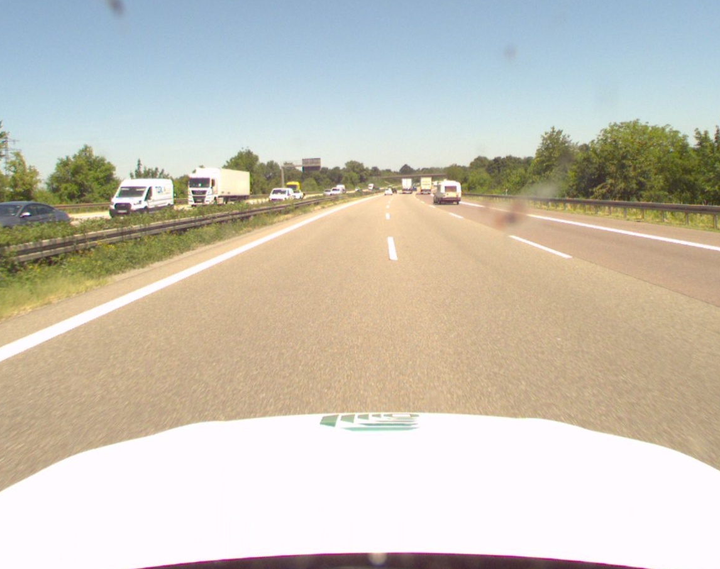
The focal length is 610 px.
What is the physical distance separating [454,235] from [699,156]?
17873 mm

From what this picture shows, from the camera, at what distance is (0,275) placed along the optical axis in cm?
930

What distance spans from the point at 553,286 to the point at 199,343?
551cm

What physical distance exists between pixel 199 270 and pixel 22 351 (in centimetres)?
593

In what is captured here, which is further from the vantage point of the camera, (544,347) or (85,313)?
(85,313)

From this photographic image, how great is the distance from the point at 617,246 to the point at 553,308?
8555mm

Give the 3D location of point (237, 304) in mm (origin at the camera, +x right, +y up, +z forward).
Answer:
(-1626, -230, 8260)

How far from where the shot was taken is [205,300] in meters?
8.70

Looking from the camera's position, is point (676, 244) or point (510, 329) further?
point (676, 244)

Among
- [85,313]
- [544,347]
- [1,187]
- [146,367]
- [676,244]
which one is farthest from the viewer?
[1,187]

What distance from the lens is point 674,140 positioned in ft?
252

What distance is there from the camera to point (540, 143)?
64.1 meters

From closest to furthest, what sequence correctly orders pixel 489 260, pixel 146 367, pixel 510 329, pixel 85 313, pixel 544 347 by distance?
pixel 146 367 < pixel 544 347 < pixel 510 329 < pixel 85 313 < pixel 489 260

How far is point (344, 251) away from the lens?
48.6 feet

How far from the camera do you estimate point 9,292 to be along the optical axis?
341 inches

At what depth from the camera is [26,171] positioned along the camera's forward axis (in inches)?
1910

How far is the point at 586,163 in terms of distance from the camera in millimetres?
45217

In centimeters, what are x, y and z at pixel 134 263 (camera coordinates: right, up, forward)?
(-476, 49, 1304)

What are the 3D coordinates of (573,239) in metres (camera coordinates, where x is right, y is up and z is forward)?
(6.03, 1.28, 17.21)

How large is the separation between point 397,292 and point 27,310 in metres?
5.03

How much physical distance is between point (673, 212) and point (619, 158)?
13.9 metres

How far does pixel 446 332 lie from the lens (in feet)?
21.6
